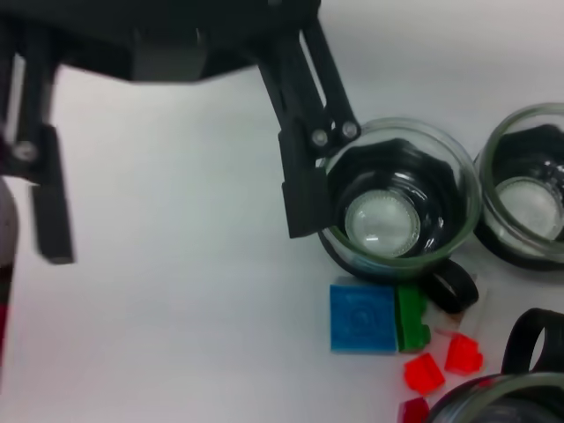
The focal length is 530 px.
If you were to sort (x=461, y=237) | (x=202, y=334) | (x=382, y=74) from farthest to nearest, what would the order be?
(x=382, y=74) → (x=202, y=334) → (x=461, y=237)

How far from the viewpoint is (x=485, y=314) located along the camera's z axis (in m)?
0.274

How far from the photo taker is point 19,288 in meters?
0.288

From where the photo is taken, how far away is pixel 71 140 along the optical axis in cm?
31.8

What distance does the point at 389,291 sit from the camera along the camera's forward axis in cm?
27.0

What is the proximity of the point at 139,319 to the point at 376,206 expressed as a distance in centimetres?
14.1

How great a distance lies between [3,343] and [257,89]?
19.8 centimetres

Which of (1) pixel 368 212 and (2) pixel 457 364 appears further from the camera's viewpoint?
(1) pixel 368 212

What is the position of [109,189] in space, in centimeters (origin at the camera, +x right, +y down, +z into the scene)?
(-10.1, -1.4, 30.6)

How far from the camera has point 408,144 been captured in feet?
0.879

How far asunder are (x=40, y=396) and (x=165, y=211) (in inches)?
4.40

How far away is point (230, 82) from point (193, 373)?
17.2 centimetres

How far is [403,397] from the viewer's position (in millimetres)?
262

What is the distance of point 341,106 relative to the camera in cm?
15.7

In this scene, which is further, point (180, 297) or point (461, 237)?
point (180, 297)

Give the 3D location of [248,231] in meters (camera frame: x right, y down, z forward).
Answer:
(-0.021, 0.009, 0.294)

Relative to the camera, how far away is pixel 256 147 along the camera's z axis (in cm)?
31.2

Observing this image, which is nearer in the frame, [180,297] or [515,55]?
[180,297]

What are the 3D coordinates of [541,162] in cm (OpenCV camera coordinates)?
(13.6, -2.8, 28.8)

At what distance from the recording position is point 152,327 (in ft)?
0.913

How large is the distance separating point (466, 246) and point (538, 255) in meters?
0.041

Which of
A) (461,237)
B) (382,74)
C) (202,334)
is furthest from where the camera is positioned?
(382,74)

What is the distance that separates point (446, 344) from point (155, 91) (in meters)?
0.221
